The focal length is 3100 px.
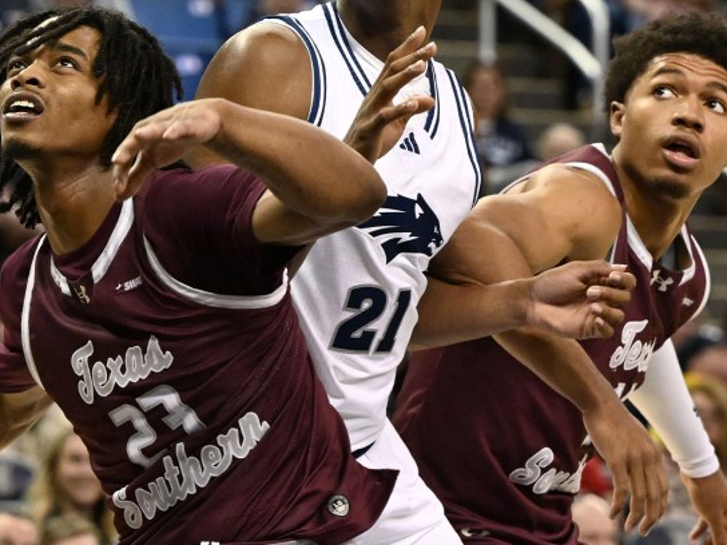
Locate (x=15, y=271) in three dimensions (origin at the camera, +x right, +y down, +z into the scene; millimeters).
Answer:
(-737, -1, 6547)

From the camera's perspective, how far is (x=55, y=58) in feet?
20.2

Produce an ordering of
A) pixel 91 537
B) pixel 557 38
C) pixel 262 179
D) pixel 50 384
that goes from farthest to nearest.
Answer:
pixel 557 38 → pixel 91 537 → pixel 50 384 → pixel 262 179

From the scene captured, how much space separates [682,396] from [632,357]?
2.40 ft

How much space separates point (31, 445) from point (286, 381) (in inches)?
293

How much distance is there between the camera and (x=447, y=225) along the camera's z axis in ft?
22.8

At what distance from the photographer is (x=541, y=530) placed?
7.57 meters

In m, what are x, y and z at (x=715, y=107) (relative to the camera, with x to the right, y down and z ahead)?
(0.87, -0.41, 7.66)

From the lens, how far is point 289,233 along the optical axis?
546cm

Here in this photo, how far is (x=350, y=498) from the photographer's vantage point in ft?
20.7

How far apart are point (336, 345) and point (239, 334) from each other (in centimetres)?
81

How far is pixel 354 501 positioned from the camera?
20.7ft

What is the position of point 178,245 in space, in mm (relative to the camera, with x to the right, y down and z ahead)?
(-344, -51, 5745)

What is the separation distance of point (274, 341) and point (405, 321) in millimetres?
874

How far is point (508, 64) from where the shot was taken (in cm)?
2129

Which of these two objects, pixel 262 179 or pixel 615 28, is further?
pixel 615 28

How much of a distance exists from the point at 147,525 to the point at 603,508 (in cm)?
503

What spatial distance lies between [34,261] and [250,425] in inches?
28.0

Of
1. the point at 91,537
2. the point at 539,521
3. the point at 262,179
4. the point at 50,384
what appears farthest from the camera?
the point at 91,537

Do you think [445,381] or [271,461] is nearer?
[271,461]

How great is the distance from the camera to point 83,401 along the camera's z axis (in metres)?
6.18

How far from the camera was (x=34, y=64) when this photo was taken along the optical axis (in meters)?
6.13

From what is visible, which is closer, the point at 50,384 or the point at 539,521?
the point at 50,384
